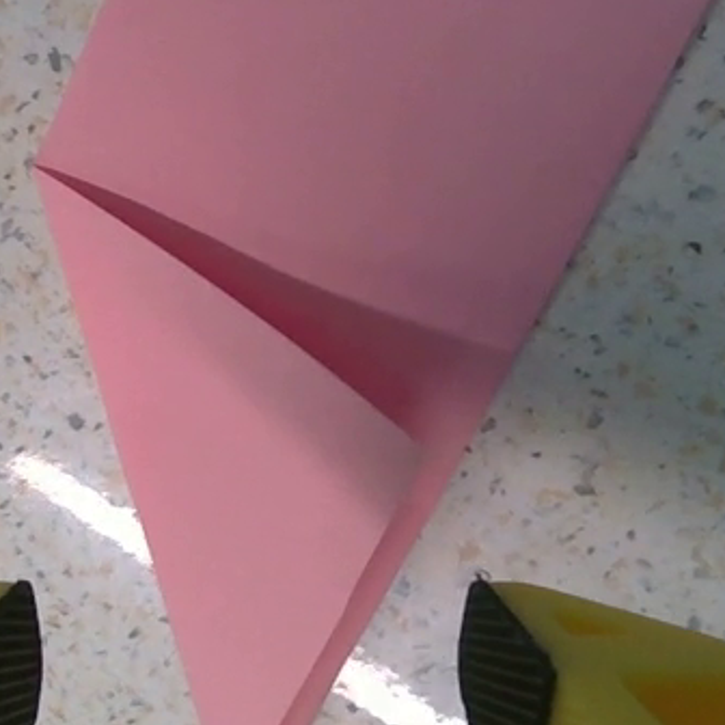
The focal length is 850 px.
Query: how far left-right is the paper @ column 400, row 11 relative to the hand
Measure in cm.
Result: 2.6 centimeters right.
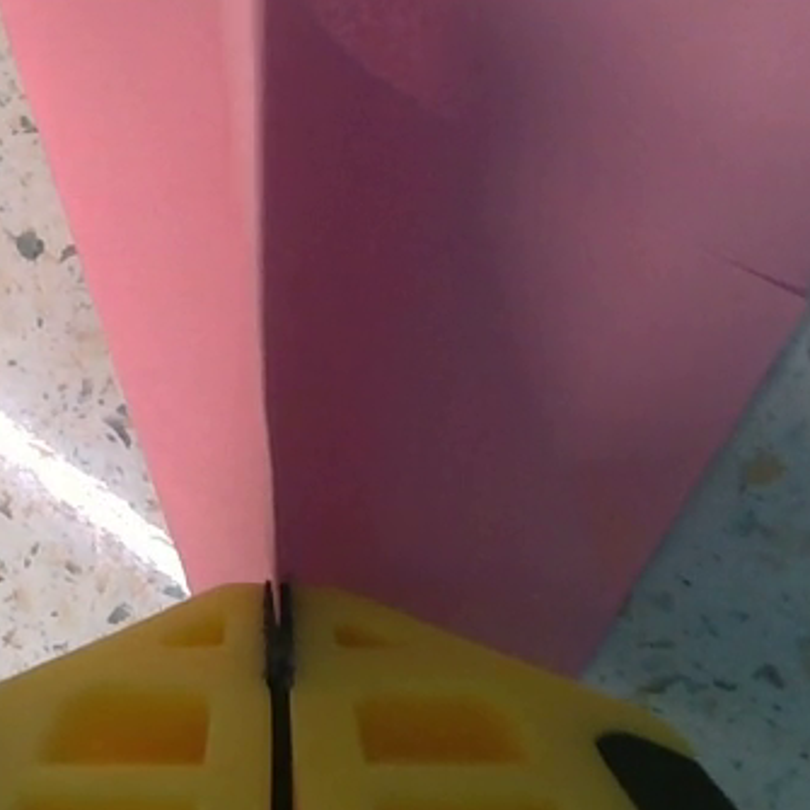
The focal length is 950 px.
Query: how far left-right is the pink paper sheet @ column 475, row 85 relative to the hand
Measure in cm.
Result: 1.9 centimeters right.
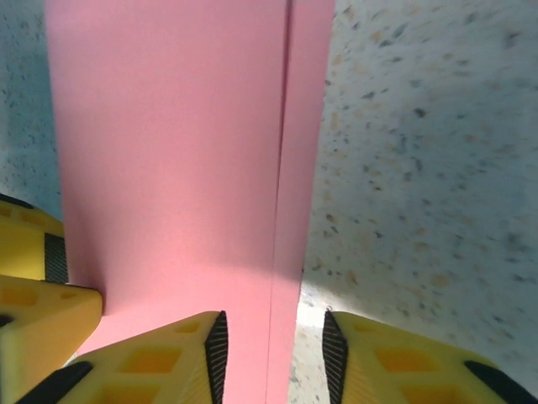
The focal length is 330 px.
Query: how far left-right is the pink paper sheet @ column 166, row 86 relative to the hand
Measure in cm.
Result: 3.6 centimeters left.
